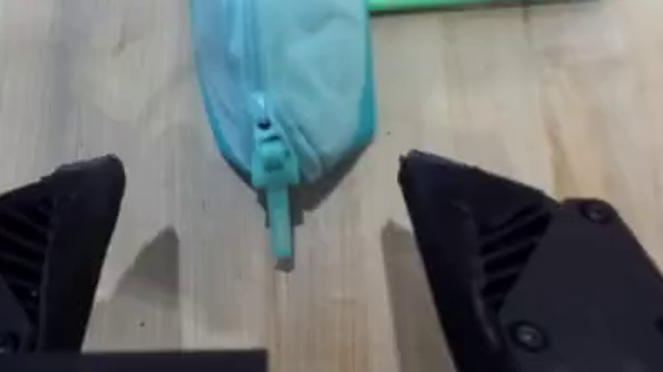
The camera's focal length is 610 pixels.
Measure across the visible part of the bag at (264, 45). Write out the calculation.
True size: about 7.5 cm
Edges: (195, 51), (367, 38)
Apparent size = sqrt((367 - 195)^2 + (51 - 38)^2) = 172 px
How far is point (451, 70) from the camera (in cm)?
30.4
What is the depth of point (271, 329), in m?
0.274
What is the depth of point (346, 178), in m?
0.291
